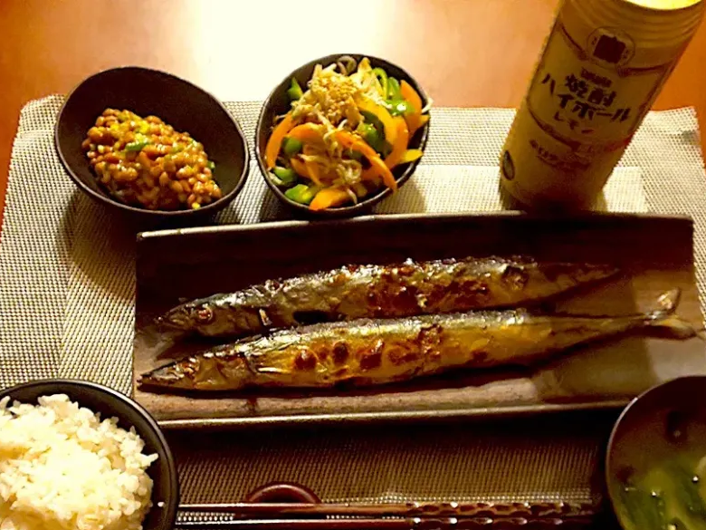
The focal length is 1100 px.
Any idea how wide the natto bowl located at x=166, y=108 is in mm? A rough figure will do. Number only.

119

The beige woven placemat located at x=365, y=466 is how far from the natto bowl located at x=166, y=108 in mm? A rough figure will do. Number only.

259

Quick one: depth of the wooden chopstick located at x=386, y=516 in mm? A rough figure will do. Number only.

590

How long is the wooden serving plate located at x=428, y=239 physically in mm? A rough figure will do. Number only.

330

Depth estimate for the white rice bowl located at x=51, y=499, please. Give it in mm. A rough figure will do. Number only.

519

